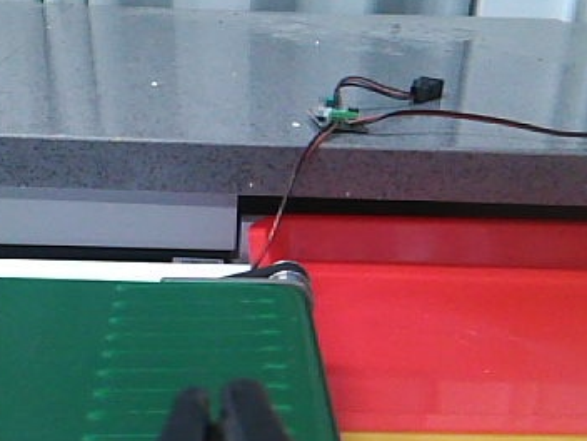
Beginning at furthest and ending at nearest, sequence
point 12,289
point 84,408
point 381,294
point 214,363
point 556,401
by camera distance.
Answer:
point 381,294, point 556,401, point 12,289, point 214,363, point 84,408

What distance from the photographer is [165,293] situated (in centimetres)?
40.9

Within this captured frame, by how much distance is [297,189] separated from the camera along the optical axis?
0.57 metres

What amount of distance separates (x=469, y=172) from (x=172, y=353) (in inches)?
11.63

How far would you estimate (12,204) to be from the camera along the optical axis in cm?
57.6

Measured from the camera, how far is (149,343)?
366 mm

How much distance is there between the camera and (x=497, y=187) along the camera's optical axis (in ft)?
1.93

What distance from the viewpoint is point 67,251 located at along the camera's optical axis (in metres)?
0.60

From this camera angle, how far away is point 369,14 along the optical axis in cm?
111.5

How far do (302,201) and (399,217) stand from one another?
7.2 centimetres

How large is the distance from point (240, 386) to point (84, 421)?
21.9 centimetres

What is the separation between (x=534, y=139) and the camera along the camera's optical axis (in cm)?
61.3

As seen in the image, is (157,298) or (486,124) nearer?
(157,298)

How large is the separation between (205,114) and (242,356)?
301 mm

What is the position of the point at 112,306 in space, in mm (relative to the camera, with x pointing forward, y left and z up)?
(393, 88, -42)

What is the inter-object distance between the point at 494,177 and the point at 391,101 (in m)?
0.13

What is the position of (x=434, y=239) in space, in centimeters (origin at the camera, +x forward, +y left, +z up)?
(60.5, -10.1, -1.4)

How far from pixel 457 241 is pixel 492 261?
31 mm

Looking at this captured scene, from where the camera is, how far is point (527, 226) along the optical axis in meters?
0.61

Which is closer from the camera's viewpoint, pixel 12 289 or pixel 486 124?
pixel 12 289

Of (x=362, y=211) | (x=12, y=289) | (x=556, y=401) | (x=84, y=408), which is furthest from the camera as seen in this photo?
(x=362, y=211)

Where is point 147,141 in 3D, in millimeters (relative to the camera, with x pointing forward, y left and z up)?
(555, 100, 54)
